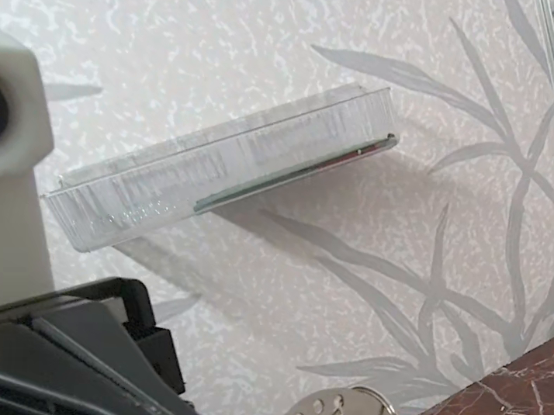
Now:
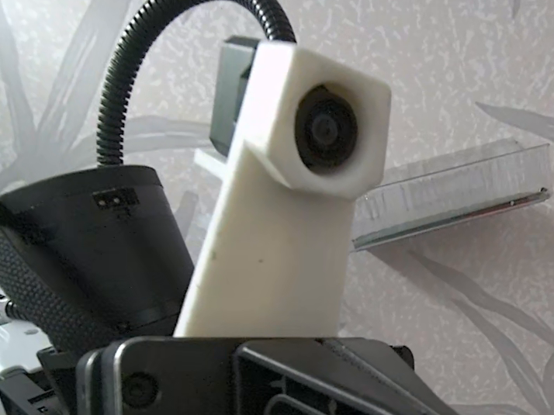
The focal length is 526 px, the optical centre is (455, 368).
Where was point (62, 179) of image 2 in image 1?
moved
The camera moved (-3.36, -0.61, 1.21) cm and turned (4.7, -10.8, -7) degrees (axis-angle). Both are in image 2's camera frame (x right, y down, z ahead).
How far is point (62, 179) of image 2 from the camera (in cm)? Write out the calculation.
In image 1: it moved, so can't triangulate
Estimated depth: about 17.5 cm
